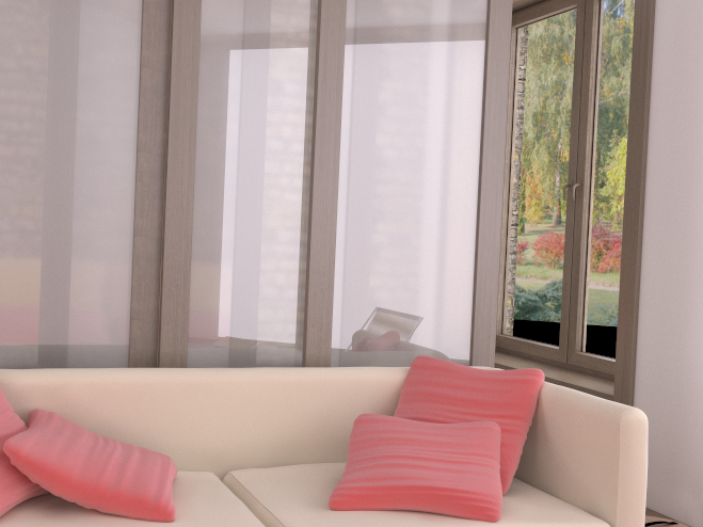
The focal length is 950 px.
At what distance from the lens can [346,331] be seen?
357cm

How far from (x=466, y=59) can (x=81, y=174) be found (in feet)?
5.06

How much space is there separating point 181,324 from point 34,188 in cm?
70

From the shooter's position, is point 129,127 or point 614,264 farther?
point 614,264

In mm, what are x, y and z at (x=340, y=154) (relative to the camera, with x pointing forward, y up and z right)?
(3535, 408, -41)

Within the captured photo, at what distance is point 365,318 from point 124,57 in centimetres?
131

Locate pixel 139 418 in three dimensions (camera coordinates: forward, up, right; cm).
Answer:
(303, -50, -69)

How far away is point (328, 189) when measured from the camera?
11.5 ft

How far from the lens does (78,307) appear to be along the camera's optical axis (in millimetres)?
3284

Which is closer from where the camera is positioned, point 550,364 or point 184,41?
point 184,41

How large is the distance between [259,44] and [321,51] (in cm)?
23

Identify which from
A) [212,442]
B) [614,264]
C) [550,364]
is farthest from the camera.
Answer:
[550,364]

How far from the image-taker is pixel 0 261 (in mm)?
3176

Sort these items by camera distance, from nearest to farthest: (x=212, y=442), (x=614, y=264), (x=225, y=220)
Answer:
(x=212, y=442)
(x=225, y=220)
(x=614, y=264)

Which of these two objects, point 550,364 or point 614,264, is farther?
point 550,364

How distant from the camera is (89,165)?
10.7 feet

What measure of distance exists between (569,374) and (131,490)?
3.47m

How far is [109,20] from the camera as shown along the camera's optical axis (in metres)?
3.28

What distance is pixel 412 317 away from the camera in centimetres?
368

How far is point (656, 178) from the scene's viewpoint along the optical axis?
15.0 ft

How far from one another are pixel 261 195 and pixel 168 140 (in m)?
0.40

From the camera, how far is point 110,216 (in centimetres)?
331

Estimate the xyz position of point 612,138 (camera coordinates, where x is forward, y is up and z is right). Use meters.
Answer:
(5.41, 0.70, 1.46)
